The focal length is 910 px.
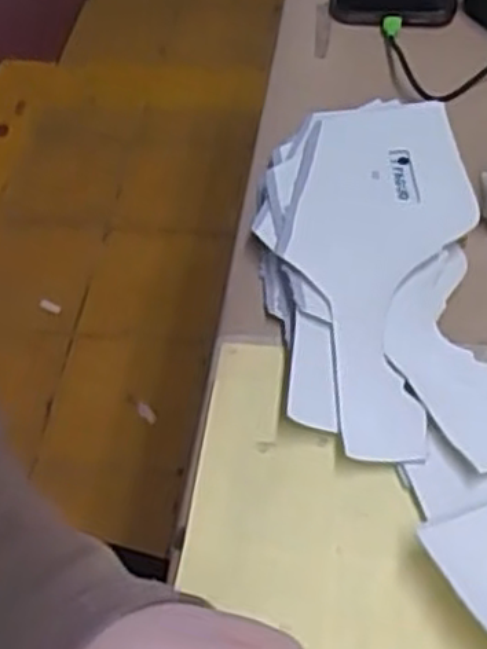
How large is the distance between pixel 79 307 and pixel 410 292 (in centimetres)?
97.9

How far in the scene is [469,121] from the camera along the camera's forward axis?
51.7 cm

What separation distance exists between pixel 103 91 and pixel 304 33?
1065mm

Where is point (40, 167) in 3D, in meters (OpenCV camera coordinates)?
(-0.336, -0.261, 1.515)

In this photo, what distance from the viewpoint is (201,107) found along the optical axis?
1486 mm

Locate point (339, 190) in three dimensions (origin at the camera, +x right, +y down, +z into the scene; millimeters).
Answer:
(49, -69, 462)

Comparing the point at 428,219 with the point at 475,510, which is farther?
the point at 428,219

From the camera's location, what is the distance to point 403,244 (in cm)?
44.1

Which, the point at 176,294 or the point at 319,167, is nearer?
the point at 319,167

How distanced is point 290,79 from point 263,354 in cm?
19.1

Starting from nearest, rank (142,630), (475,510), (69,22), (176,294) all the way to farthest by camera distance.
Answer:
(142,630) < (475,510) < (176,294) < (69,22)

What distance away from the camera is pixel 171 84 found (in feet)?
5.073

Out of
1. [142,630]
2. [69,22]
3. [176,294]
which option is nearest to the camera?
[142,630]

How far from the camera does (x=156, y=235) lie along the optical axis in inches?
55.24

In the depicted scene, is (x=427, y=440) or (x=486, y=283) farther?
(x=486, y=283)

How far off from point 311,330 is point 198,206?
1.005 metres

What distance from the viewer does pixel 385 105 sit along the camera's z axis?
0.494m

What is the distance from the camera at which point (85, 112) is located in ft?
5.085

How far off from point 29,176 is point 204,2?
1.682 ft

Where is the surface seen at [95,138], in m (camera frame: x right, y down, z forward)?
(-0.248, -0.312, 1.518)

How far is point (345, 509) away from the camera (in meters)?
0.392

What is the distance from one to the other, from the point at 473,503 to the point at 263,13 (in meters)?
1.444

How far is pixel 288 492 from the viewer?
15.69 inches
